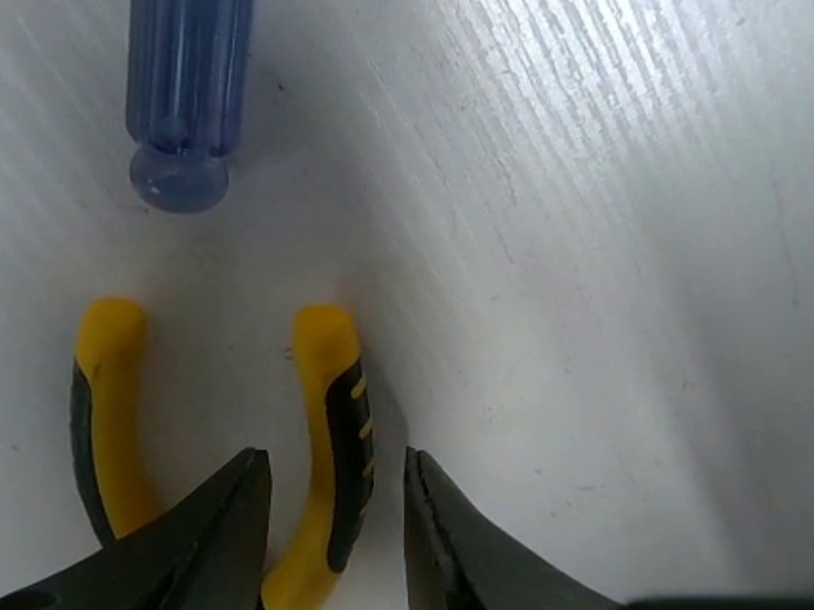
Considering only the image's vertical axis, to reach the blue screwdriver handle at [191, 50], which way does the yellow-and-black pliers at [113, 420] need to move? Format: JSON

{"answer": "up"}

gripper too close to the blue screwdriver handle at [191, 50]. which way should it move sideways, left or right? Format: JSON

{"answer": "right"}

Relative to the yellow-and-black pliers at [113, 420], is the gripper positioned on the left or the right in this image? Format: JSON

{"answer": "right"}

